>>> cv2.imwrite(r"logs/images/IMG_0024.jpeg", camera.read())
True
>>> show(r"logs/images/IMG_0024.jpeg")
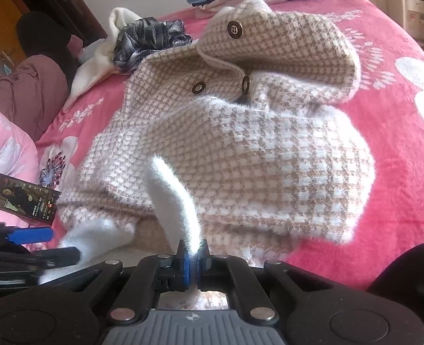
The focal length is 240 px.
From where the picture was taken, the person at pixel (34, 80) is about 22 inches away.
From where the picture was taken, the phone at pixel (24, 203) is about 15 inches away.
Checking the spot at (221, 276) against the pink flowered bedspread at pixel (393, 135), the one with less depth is the spot at (221, 276).
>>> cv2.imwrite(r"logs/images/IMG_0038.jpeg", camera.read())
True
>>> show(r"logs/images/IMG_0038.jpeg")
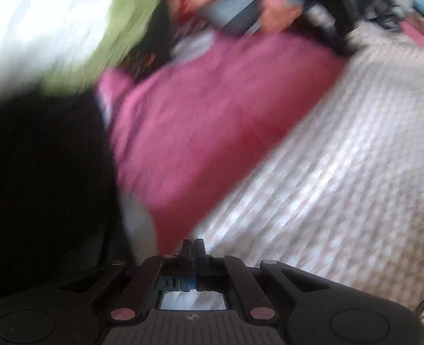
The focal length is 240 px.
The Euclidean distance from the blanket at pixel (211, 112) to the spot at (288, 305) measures 8 inches.
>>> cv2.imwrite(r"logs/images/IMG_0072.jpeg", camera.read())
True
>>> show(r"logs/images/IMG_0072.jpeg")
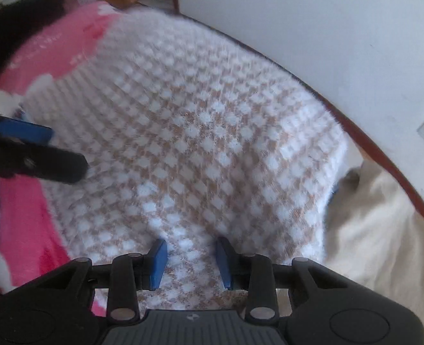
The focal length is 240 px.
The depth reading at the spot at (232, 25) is 43 inches.
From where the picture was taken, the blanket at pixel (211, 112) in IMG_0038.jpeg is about 9 inches away.
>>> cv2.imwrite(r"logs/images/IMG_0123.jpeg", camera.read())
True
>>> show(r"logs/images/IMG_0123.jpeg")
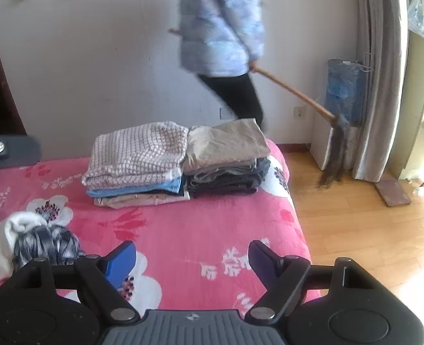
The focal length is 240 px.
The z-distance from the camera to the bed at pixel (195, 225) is 23 inches.
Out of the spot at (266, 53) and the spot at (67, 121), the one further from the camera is the spot at (67, 121).
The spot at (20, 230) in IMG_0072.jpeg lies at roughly 11 inches from the camera.
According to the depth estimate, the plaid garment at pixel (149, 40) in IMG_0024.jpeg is 21 inches from the camera.
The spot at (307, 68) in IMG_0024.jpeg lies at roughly 11 inches from the camera.
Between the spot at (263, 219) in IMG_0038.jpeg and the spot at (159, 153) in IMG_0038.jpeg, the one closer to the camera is the spot at (263, 219) in IMG_0038.jpeg.
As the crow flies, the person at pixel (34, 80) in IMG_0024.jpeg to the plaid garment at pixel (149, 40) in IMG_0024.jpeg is 16 inches.
